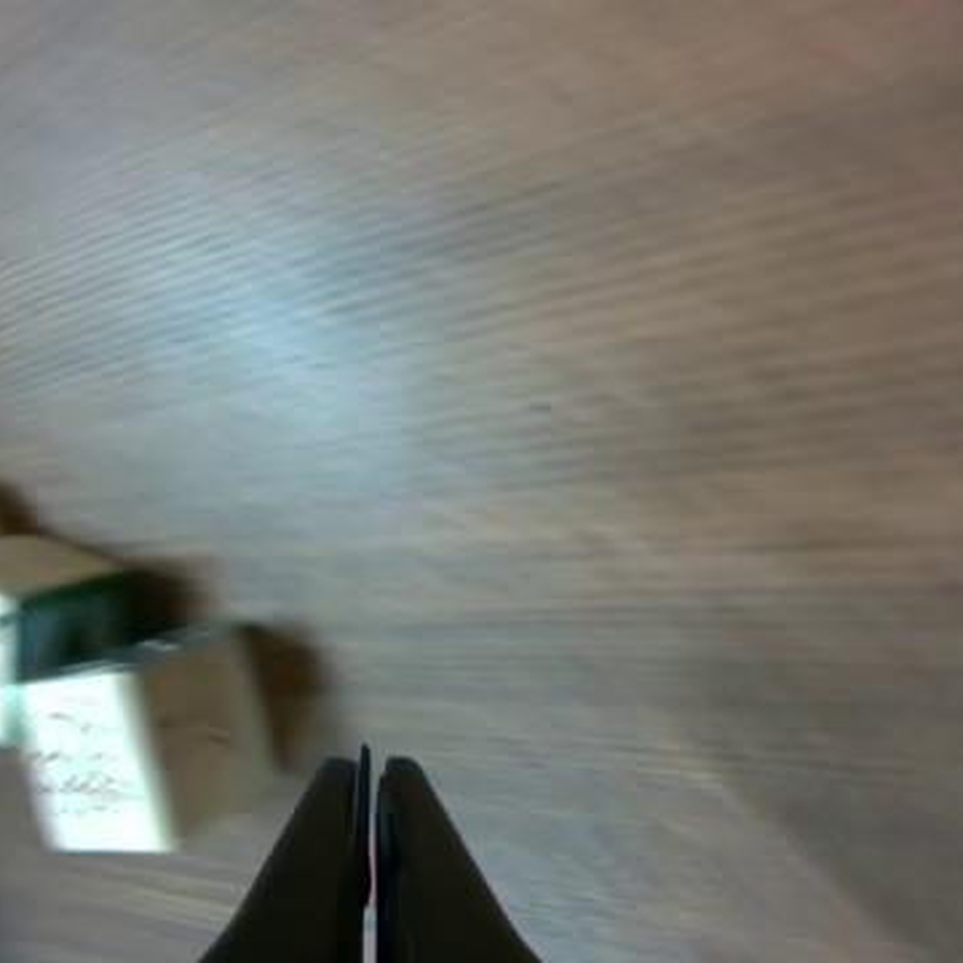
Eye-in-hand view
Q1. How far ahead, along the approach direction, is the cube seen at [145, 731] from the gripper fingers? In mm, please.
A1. 36

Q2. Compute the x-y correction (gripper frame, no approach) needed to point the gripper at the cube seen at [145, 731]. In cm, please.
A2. left: 3.6 / down: 2.2

